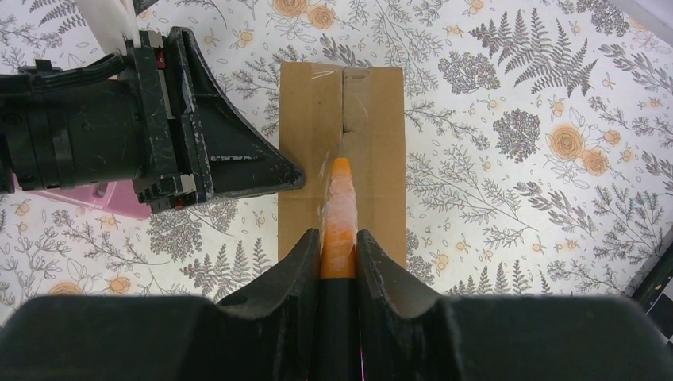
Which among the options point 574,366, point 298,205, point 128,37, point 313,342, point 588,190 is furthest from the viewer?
point 588,190

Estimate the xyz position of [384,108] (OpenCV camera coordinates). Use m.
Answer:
(0.034, -0.066, 0.264)

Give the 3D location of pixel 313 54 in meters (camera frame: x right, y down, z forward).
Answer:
(-0.030, -0.158, 0.387)

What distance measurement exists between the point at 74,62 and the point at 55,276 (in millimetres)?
232

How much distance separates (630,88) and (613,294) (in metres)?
0.24

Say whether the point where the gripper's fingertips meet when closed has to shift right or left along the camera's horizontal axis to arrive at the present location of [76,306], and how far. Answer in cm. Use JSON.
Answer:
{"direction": "left", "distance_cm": 2.5}

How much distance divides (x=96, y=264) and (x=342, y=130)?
0.988 feet

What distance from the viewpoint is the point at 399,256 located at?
10.14 inches

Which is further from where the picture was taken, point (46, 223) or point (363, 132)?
point (46, 223)

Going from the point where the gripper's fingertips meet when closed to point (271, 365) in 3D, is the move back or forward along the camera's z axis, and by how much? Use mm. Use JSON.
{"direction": "back", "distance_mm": 95}

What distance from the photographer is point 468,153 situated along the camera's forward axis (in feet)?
1.28

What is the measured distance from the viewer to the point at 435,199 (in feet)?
1.26

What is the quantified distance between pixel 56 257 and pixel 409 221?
37.6 cm

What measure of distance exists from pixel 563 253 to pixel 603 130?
0.15 meters

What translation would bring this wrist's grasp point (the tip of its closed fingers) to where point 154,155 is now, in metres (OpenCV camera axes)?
(-0.094, -0.038, 0.025)

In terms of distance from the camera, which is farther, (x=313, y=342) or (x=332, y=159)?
(x=332, y=159)

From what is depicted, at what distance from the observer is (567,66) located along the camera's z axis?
40.5 centimetres

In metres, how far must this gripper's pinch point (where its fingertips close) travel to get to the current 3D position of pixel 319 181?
0.11

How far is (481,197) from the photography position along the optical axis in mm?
386

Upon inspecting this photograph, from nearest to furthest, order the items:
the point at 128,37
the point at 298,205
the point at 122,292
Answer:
the point at 128,37 < the point at 298,205 < the point at 122,292

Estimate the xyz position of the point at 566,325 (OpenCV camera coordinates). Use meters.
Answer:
(0.021, 0.012, 0.031)

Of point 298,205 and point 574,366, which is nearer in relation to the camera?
point 574,366

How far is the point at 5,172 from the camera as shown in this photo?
155mm

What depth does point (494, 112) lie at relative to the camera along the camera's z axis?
395 mm

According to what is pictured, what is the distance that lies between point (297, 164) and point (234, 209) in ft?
0.47

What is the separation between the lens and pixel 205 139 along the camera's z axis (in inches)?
8.17

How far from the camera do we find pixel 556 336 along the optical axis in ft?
0.10
